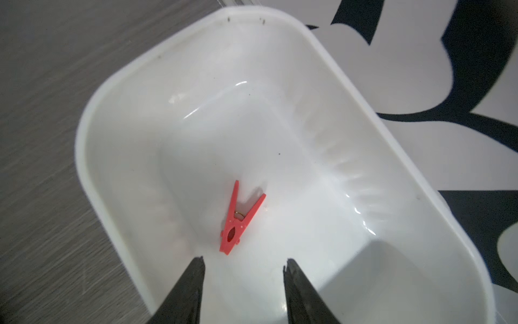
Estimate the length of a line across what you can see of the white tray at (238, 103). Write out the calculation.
True span ≈ 16.7 cm
Edges: (148, 308), (392, 136)
Span in the image = √((392 - 148)² + (308 - 136)²) = 299 px
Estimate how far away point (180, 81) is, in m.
0.133
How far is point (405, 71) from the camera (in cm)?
17.2
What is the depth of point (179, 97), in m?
0.144
